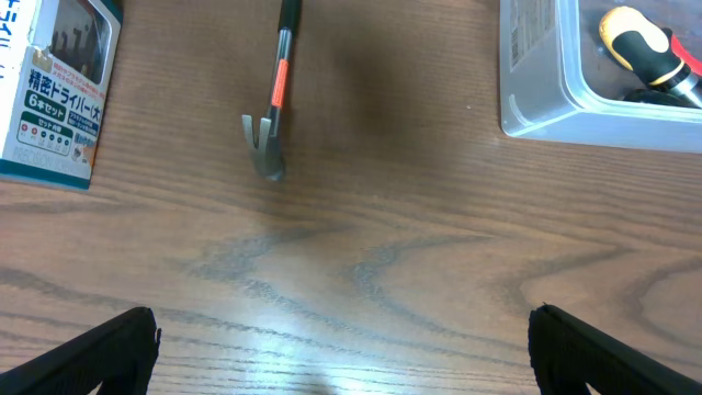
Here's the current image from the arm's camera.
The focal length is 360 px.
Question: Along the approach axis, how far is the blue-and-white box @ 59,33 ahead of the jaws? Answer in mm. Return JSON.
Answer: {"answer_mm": 148}

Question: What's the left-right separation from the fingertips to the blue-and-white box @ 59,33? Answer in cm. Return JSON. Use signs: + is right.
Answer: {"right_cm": -16.5}

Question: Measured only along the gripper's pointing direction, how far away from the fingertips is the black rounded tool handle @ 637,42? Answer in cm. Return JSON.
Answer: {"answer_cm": 21.4}

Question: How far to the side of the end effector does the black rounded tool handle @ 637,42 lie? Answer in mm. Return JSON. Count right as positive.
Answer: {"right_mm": 210}

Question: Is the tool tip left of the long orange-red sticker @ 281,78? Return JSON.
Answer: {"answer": false}

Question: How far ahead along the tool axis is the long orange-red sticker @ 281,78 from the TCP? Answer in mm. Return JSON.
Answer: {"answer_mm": 177}

